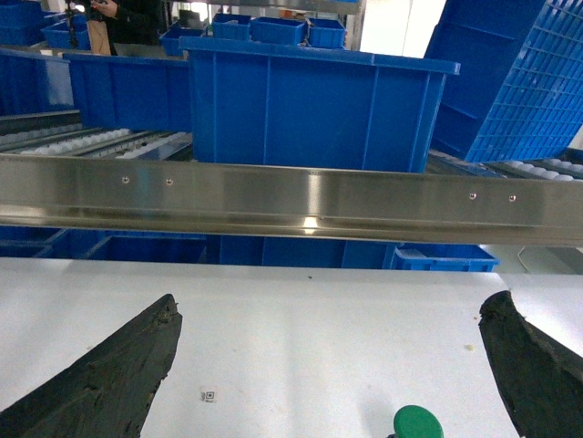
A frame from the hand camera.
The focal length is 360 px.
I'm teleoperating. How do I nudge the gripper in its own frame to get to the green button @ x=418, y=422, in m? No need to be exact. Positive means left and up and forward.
(-0.09, -0.22, 0.10)
